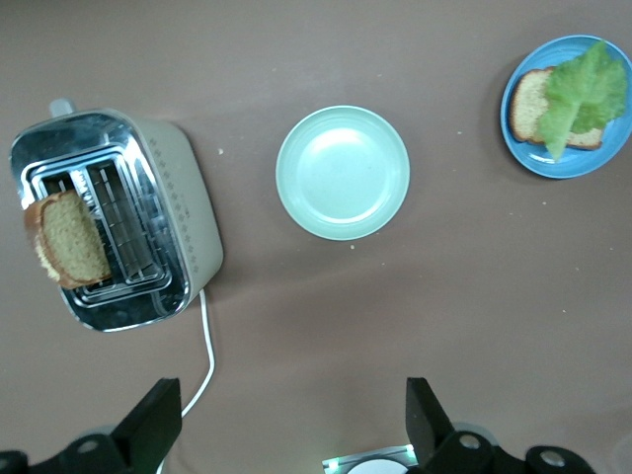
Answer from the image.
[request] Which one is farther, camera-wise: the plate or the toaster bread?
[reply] plate
